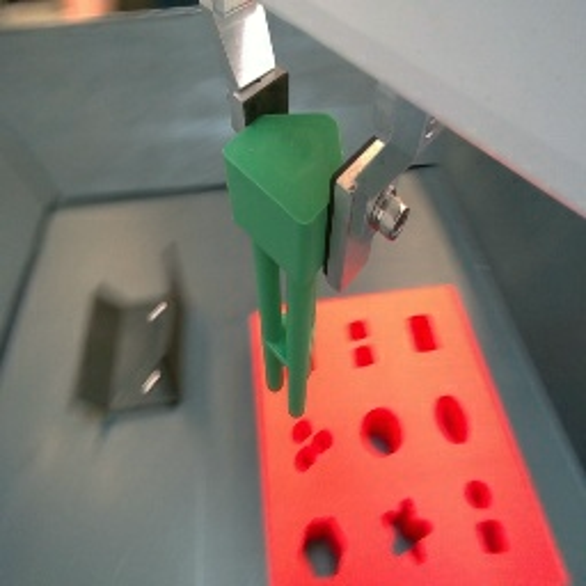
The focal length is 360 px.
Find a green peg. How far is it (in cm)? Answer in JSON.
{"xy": [280, 170], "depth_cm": 13.0}
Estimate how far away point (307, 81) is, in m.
0.580
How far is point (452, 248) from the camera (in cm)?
51.5
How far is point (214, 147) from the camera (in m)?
0.578
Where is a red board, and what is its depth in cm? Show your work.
Pixel: (404, 463)
Endpoints: (262, 452), (511, 434)
Size in pixels = sqrt((511 - 262)^2 + (452 - 434)^2) = 250 px
Actual size: about 23.2 cm
Distance from the camera = focal length * actual size / size in pixels = 360 * 23.2 / 250 = 33.4 cm
